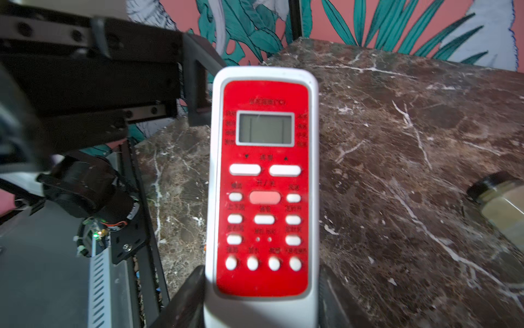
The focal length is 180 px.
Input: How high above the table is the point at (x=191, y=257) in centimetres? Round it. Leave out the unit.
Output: 0
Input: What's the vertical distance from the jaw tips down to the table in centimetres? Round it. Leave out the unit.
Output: 18
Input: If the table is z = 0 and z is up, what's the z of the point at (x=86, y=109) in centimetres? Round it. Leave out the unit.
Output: 25
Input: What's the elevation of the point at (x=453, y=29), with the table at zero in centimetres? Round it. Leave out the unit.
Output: 4
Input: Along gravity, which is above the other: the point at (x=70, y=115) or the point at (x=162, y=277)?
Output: point at (x=70, y=115)
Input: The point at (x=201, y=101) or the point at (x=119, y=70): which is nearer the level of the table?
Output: point at (x=201, y=101)
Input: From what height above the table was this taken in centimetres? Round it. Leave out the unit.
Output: 28
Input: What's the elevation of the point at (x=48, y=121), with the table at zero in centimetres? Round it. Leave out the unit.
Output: 25
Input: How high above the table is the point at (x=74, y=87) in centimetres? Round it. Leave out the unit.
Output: 26
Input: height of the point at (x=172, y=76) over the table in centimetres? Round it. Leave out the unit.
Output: 23
